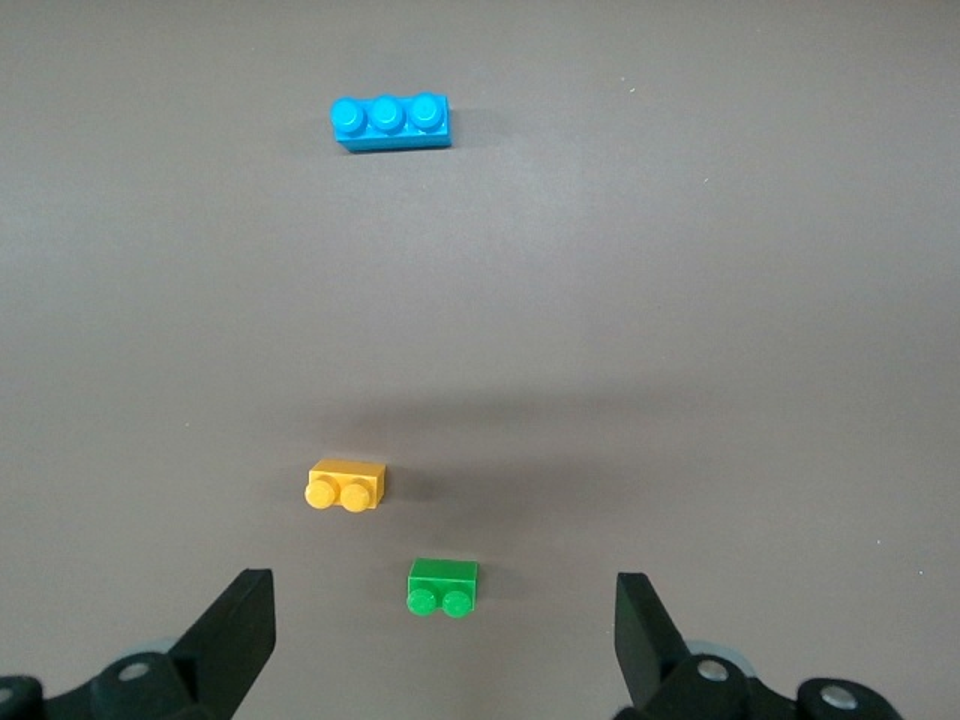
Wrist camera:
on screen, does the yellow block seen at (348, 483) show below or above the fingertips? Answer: The yellow block seen at (348, 483) appears above the fingertips in the frame.
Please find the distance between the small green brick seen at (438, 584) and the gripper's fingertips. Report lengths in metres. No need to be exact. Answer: The gap from the gripper tips to the small green brick seen at (438, 584) is around 0.39 metres.
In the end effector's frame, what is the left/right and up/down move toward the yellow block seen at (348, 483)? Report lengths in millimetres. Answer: To line the gripper up with the yellow block seen at (348, 483) in its own frame, it should move 111 millimetres left and 72 millimetres down.
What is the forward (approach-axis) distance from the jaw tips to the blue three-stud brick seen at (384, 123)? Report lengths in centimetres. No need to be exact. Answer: The approach depth from the fingertips to the blue three-stud brick seen at (384, 123) is about 32 centimetres.
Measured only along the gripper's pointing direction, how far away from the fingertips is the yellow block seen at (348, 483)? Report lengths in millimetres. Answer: The approach-axis offset between the TCP and the yellow block seen at (348, 483) is 347 millimetres.
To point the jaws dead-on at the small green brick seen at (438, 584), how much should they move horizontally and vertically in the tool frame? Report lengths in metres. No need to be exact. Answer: The alignment correction needed for the small green brick seen at (438, 584) in the gripper's frame is 0.03 metres left and 0.17 metres down.
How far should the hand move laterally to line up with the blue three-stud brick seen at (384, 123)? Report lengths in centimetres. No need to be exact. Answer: The off-center distance of the blue three-stud brick seen at (384, 123) from the gripper centerline is 7 centimetres left.
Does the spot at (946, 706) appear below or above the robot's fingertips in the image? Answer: In the image, the spot at (946, 706) is below the robot's fingertips.
